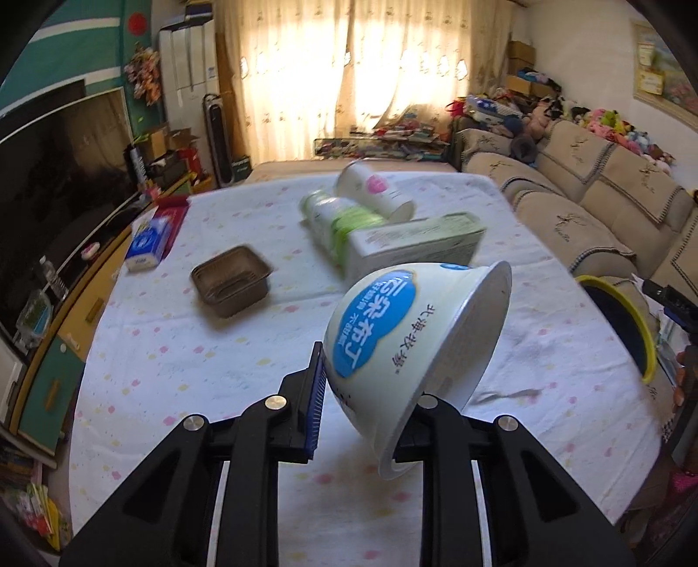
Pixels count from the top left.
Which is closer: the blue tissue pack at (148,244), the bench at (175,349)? bench
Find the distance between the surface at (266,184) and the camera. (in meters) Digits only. 0.380
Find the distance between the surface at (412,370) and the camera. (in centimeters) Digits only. 6.5
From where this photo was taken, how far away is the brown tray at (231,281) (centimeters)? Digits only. 25.1
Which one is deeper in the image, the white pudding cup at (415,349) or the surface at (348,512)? surface at (348,512)
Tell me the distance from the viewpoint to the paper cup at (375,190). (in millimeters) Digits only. 279
